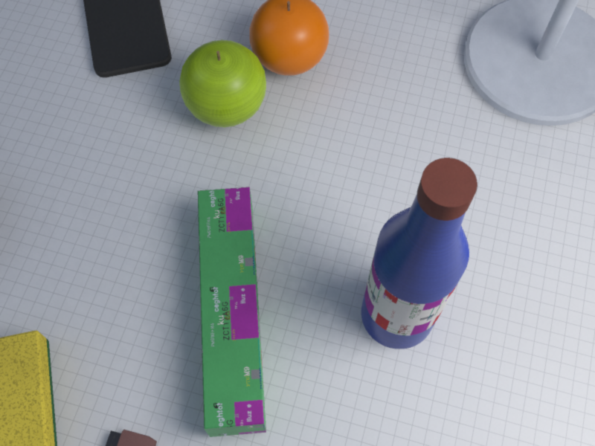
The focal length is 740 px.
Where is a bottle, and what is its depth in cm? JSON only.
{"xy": [419, 257], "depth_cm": 44.5}
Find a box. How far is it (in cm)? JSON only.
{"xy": [230, 314], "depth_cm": 56.4}
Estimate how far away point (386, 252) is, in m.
0.467
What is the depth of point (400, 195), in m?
0.650
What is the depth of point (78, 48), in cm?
71.8
